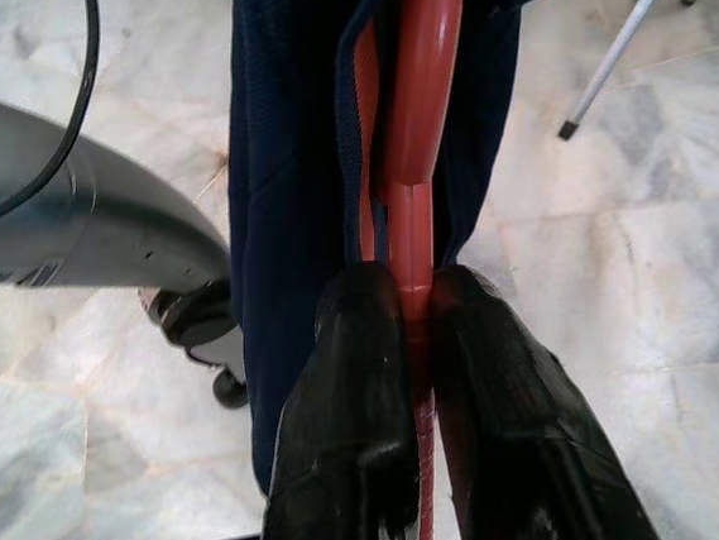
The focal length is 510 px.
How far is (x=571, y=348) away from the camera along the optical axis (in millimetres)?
744

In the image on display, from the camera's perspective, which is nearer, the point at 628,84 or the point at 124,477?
the point at 124,477

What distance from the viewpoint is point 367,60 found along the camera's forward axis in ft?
0.30

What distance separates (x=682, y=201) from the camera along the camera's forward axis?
814 millimetres

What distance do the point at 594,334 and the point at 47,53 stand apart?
1.23 meters

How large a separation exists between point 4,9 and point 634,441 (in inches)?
60.58

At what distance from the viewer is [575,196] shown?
840 millimetres

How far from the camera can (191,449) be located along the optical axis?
724 mm

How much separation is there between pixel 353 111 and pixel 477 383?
5.6 centimetres

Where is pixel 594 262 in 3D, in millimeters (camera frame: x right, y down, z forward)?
(374, -12, 792)

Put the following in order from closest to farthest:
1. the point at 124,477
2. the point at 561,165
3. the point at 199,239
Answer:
the point at 199,239 → the point at 124,477 → the point at 561,165

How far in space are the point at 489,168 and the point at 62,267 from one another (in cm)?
23.6

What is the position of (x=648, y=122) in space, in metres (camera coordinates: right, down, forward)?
(0.513, -0.262, 0.877)

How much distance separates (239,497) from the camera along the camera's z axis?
69.2 centimetres

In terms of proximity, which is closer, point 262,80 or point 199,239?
point 262,80

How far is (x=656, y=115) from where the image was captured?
88.0 cm

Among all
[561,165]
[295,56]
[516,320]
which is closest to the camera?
[516,320]

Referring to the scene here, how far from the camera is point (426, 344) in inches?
3.64

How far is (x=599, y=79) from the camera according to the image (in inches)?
32.67

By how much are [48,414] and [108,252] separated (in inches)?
24.35

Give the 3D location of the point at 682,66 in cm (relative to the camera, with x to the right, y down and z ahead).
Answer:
(59.8, -37.6, 91.2)

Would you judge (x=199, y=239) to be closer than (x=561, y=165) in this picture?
Yes

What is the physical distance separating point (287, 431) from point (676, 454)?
30.40 inches
